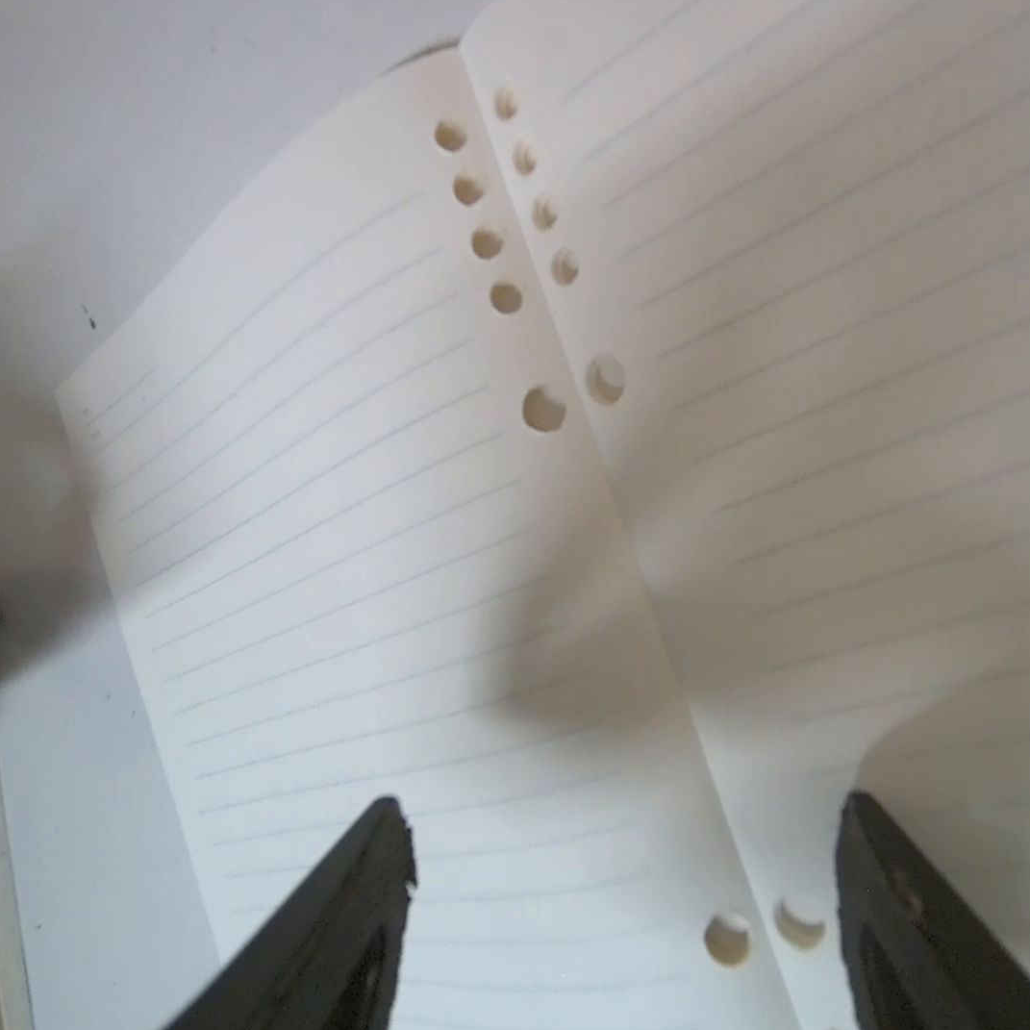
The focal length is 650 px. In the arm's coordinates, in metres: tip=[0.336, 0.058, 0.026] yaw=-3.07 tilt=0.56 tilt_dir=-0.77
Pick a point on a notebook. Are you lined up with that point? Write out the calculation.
Notebook: pixel (851, 365)
Where the gripper would land: (654, 771)
Error right in the picture ≈ 0.031 m
Error up in the picture ≈ 0.066 m
Picture right, in the arm's axes = (cos(yaw), sin(yaw)) = (cos(-3.07), sin(-3.07)) = (-0.997, -0.072)
Picture up, in the arm's axes = (-sin(yaw), cos(yaw)) = (0.072, -0.997)
Move = error right · picture right + error up · picture up = 0.031 · (-0.997, -0.072) + 0.066 · (0.072, -0.997) = (-0.026, -0.068) m
Target = tip + move = (0.336, 0.058) + (-0.026, -0.068) = (0.310, -0.010) m
Length of the move = √((-0.026)² + (-0.068)²) = 0.073 m
Lined up (within 0.02 m)? 0.073 ≥ 0.02, so no
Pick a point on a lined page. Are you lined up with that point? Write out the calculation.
Lined page: pixel (383, 610)
Where the gripper would land: (654, 771)
Error right in the picture ≈ -0.058 m
Error up in the picture ≈ 0.022 m
Picture right, in the arm's axes = (cos(yaw), sin(yaw)) = (cos(-3.07), sin(-3.07)) = (-0.997, -0.072)
Picture up, in the arm's axes = (-sin(yaw), cos(yaw)) = (0.072, -0.997)
Move = error right · picture right + error up · picture up = -0.058 · (-0.997, -0.072) + 0.022 · (0.072, -0.997) = (0.059, -0.018) m
Target = tip + move = (0.336, 0.058) + (0.059, -0.018) = (0.395, 0.040) m
Length of the move = √(0.059² + (-0.018)²) = 0.062 m
Lined up (within 0.02 m)? 0.062 ≥ 0.02, so no
